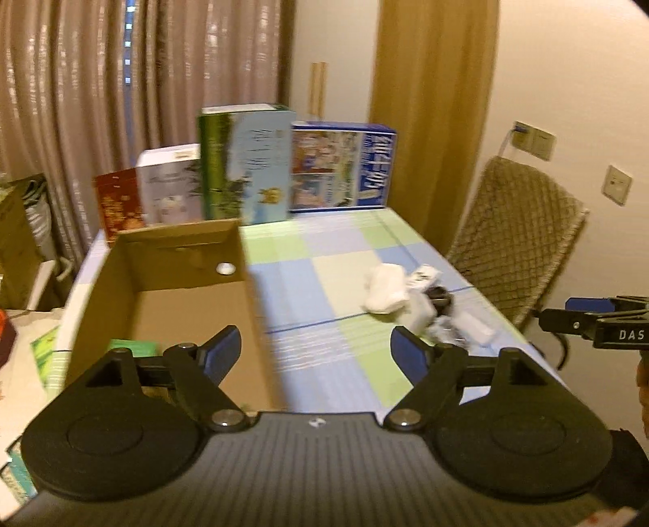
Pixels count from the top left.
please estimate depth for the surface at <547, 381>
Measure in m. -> 0.063 m
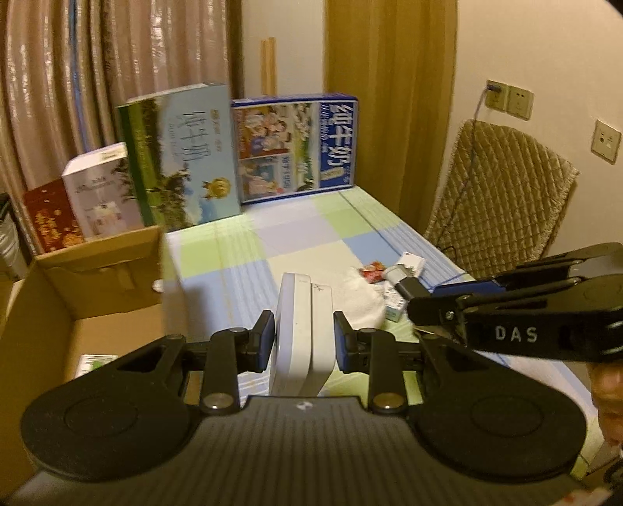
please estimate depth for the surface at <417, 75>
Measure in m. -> 0.721 m
